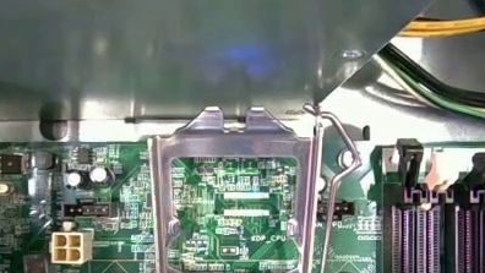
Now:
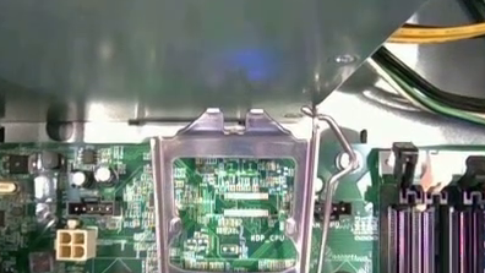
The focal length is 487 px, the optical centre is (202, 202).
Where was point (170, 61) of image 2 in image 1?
[168, 58]
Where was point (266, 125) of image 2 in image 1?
[267, 123]
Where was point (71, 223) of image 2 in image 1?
[67, 225]
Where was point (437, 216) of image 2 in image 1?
[443, 215]
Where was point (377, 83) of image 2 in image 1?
[381, 79]
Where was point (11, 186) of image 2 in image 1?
[4, 187]
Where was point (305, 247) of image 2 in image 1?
[307, 248]
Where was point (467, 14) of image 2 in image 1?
[473, 6]
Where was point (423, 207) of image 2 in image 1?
[428, 206]
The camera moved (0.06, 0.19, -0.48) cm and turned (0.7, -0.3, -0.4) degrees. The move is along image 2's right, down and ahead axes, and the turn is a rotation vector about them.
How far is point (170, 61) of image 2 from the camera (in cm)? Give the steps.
Same point in image 1: (168, 58)
Lens distortion: small
With the camera's turn undone = (168, 58) rotated by (-0.7, 0.3, 0.4) degrees = (172, 64)
Parallax in y = 64 - 61 = 3 px, too small to triangulate
Depth ≈ 10.2 cm
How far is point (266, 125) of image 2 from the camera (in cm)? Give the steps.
Same point in image 1: (267, 123)
Lens distortion: small
With the camera's turn undone = (267, 123) rotated by (-0.7, 0.3, 0.4) degrees = (270, 130)
Parallax in y = 130 - 125 = 5 px, too small to triangulate
Depth ≈ 13.8 cm
